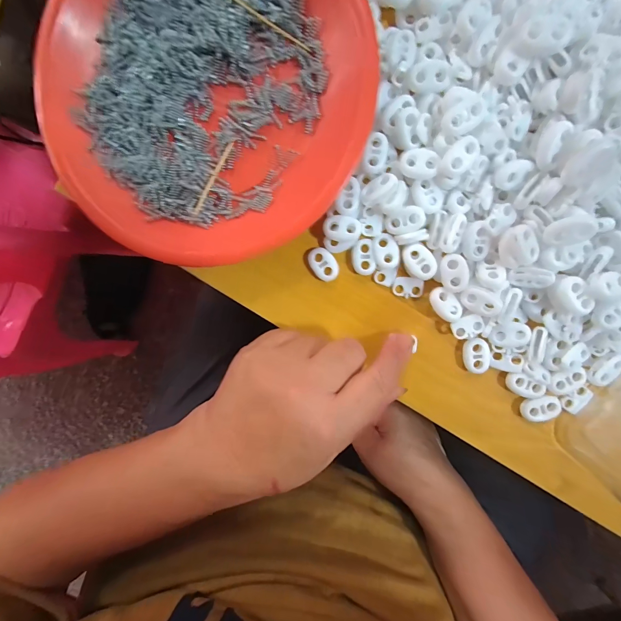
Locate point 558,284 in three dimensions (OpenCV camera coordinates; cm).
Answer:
(13.5, -1.4, 17.1)

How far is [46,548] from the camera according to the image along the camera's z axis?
0.188 meters

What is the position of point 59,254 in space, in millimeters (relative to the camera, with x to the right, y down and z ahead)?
(-391, -88, 488)

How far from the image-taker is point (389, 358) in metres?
0.178

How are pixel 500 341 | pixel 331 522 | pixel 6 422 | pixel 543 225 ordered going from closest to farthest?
1. pixel 543 225
2. pixel 500 341
3. pixel 331 522
4. pixel 6 422

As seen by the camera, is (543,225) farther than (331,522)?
No

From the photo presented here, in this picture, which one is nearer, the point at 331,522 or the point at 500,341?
the point at 500,341

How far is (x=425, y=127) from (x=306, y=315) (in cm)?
12.8

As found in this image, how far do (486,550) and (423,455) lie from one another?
76 mm

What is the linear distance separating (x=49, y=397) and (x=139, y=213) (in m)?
0.964

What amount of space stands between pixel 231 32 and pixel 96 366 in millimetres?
915

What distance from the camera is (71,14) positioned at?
0.182m

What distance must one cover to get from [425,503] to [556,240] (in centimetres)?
19.6

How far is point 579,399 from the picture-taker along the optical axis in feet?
0.627

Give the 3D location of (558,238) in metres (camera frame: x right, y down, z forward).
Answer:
(0.128, -0.037, 0.163)

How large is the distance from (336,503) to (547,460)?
0.153 meters

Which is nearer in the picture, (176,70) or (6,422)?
(176,70)

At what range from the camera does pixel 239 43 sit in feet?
0.600

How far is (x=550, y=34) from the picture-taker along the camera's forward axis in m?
0.147

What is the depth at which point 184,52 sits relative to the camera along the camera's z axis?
0.610 feet

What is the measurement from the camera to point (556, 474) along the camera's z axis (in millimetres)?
200

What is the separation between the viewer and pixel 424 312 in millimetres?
199

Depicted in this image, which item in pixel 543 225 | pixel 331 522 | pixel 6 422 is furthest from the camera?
pixel 6 422
